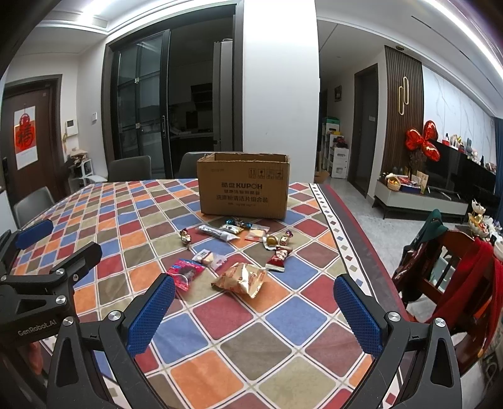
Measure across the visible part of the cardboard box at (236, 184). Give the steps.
Physical size ≈ 22.7 cm
Edge pixels: (198, 182), (288, 187)
Size in pixels = √((288 - 198)² + (187 - 182)²) = 90 px
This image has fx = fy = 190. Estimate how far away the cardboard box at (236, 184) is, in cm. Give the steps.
Depth = focal length · physical size / size in pixels = 190 · 22.7 / 90 = 47.9 cm
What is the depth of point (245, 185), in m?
0.470
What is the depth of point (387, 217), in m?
2.032
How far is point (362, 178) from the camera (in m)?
2.831
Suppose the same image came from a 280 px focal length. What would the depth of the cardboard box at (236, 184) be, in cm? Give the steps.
Depth = focal length · physical size / size in pixels = 280 · 22.7 / 90 = 70.6 cm
